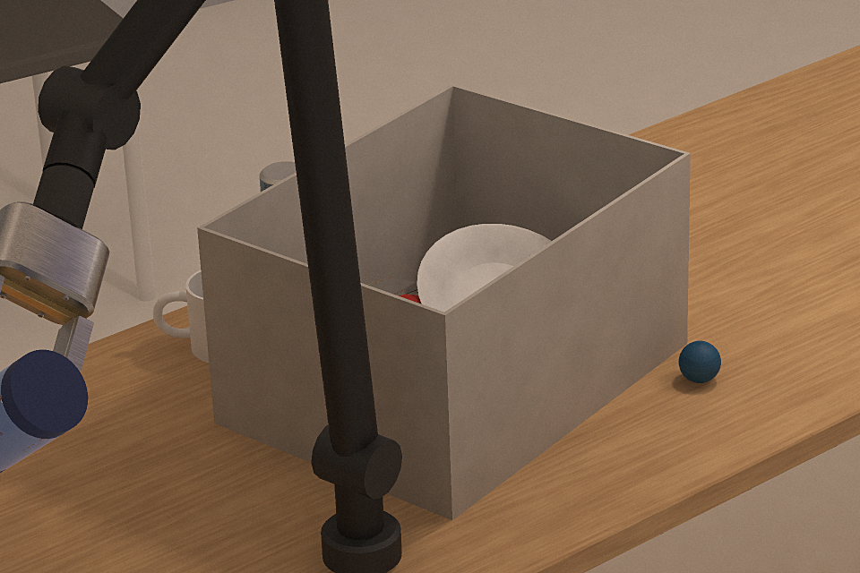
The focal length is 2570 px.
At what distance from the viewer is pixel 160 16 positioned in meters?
2.004

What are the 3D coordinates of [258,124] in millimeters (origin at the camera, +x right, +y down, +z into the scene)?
(-311, -293, 4661)

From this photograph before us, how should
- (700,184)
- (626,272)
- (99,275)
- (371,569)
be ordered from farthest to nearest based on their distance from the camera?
(700,184)
(626,272)
(371,569)
(99,275)

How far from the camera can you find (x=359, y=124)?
4649mm

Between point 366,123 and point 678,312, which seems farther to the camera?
point 366,123

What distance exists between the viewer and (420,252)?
276.1cm

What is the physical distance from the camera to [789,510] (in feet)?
11.520

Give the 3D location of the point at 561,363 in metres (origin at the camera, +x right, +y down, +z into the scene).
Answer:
(0.126, 0.075, 2.475)

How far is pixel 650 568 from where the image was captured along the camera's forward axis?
3404 millimetres

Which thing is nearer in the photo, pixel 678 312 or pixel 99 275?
pixel 99 275

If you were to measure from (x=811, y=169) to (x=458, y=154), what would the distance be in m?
0.489

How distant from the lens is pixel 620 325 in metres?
2.546

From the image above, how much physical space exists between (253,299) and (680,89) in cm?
240.3

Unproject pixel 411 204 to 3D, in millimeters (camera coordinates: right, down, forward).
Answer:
(-19, -87, 2723)

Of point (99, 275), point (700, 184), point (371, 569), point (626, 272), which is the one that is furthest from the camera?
point (700, 184)

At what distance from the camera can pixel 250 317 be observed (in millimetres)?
2461

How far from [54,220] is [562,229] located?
33.99 inches

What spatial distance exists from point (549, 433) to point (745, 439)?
19.2 centimetres

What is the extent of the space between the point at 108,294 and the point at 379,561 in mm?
1883

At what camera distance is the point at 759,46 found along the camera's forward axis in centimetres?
489.5

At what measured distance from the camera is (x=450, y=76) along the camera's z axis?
481.9 cm

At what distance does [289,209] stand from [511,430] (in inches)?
12.87

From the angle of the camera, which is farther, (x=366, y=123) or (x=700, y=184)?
(x=366, y=123)
